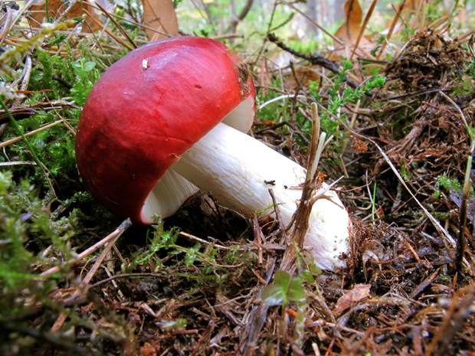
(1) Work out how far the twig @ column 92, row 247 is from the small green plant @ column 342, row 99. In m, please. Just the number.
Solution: 0.138
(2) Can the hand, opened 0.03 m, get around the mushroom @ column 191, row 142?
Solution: no
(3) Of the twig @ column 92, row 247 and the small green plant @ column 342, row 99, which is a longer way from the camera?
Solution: small green plant
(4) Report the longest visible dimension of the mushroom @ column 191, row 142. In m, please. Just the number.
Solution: 0.098
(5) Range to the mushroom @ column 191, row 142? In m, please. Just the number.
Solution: 0.113
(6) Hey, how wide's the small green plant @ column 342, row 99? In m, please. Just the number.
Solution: 0.023
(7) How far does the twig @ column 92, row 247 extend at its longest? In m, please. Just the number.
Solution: 0.036
